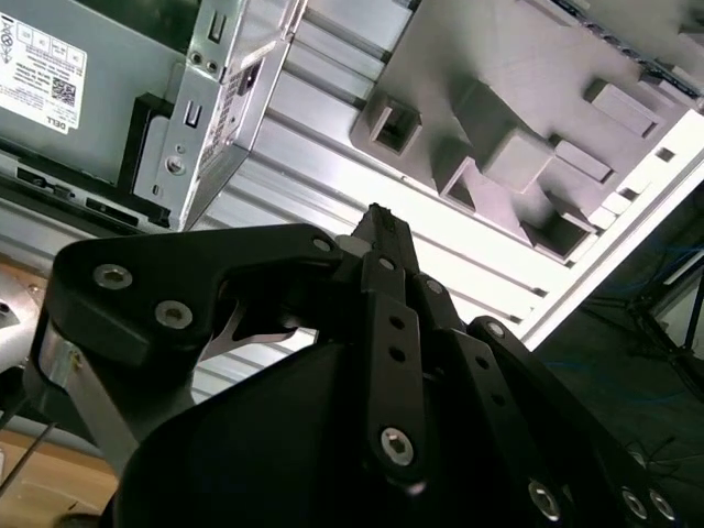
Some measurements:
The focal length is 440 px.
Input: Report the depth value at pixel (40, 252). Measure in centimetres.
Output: about 44.0 cm
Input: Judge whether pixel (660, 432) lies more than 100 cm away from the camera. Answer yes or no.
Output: yes
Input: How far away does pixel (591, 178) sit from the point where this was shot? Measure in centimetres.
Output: about 34.8 cm
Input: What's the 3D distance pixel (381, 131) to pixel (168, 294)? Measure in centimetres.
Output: about 27.6 cm
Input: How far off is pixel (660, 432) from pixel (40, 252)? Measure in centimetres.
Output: about 216.6 cm
